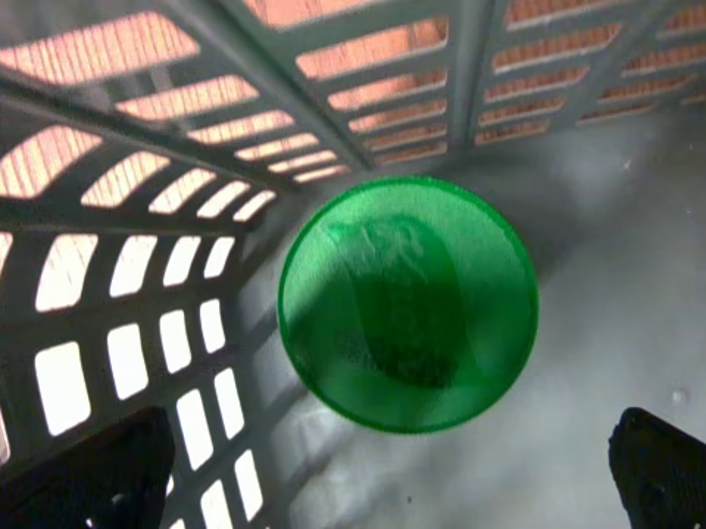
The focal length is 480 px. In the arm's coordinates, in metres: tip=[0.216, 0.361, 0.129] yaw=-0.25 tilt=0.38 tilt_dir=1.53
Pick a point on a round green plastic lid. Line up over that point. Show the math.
Round green plastic lid: at (408, 284)
Going straight down, the gripper lands at: (391, 387)
Error right in the image ≈ 0.004 m
Error up in the image ≈ 0.027 m
Image right, in the arm's axes = (cos(yaw), sin(yaw)) = (cos(-0.25), sin(-0.25)) = (0.969, -0.247)
Image up, in the arm's axes = (-sin(yaw), cos(yaw)) = (0.247, 0.969)
Move = error right × image right + error up × image up = 0.004 × (0.969, -0.247) + 0.027 × (0.247, 0.969) = (0.011, 0.025) m
New position = tip + move = (0.216, 0.361) + (0.011, 0.025) = (0.227, 0.386) m
Length of the move = √(0.011² + 0.025²) = 0.027 m
Already lined up (within 0.02 m)? 0.027 ≥ 0.02, so no
